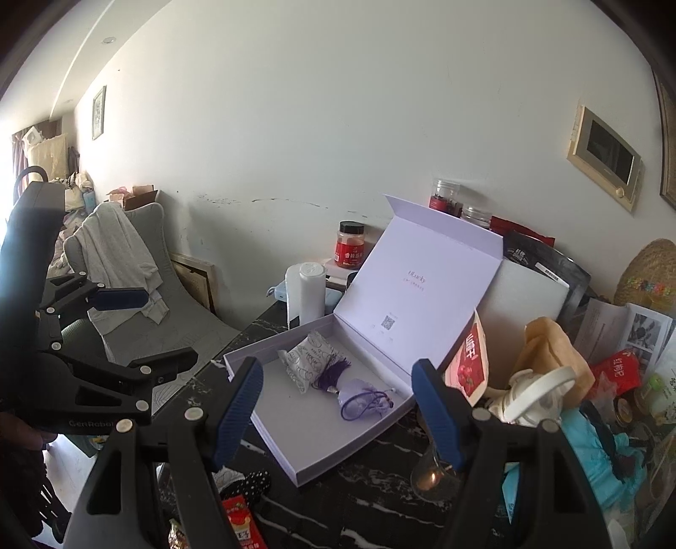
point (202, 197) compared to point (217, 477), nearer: Point (217, 477)
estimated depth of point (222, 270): 93.6 cm
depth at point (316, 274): 47.6 cm
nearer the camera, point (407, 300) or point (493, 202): Point (407, 300)
